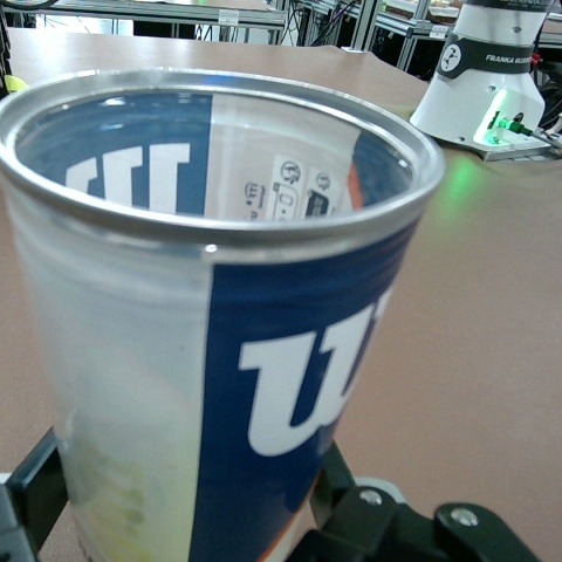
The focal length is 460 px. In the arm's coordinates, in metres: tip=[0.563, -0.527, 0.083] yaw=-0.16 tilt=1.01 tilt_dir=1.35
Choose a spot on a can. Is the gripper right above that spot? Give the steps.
Can: at (213, 223)
Where the gripper would land: (183, 554)
Gap right in the picture ≈ 0.000 m
Gap up in the picture ≈ -0.034 m (measured in the arm's xy plane; from this camera angle, the point appears above the landing spot)
Picture right, in the arm's axes = (cos(yaw), sin(yaw)) = (cos(-0.16), sin(-0.16)) = (0.987, -0.159)
Picture up, in the arm's axes = (-sin(yaw), cos(yaw)) = (0.159, 0.987)
Move = gap right * picture right + gap up * picture up = 0.000 * (0.987, -0.159) + (-0.034) * (0.159, 0.987) = (-0.005, -0.034) m
Target = tip + move = (0.563, -0.527) + (-0.005, -0.034) = (0.558, -0.561) m
Length of the move = sqrt((-0.005)^2 + (-0.034)^2) = 0.034 m
Lined up (within 0.02 m)? 0.034 >= 0.02, so no
